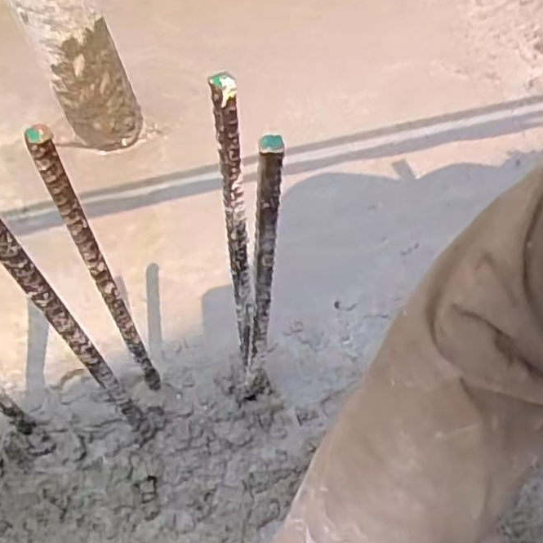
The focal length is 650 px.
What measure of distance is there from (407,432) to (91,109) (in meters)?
0.502

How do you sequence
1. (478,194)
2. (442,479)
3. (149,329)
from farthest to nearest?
(478,194), (149,329), (442,479)

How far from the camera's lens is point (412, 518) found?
29.6cm

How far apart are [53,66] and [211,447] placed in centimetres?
38.3

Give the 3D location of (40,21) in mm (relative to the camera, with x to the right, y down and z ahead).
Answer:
(-201, -217, 566)

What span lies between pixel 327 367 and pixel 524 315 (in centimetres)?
30.8

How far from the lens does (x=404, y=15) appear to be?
2.852 feet

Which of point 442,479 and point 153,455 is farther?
point 153,455

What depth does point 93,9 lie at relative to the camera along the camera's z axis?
0.592 meters

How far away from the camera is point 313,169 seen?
0.710m

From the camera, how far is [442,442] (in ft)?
0.954

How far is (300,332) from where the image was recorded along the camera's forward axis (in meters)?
0.596

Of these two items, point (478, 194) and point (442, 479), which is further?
point (478, 194)

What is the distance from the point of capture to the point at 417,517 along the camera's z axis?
29.7 centimetres

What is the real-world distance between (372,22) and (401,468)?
0.694 m

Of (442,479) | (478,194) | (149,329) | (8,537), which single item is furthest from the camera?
(478,194)

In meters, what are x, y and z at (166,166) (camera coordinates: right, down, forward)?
(-0.116, -0.116, 0.713)

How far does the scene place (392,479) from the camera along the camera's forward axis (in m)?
0.298

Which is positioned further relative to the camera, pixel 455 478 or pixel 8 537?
pixel 8 537

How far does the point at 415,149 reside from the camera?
729 mm

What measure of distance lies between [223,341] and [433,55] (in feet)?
1.584

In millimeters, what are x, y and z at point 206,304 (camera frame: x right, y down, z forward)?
(-62, 32, 616)

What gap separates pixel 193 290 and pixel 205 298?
24 millimetres
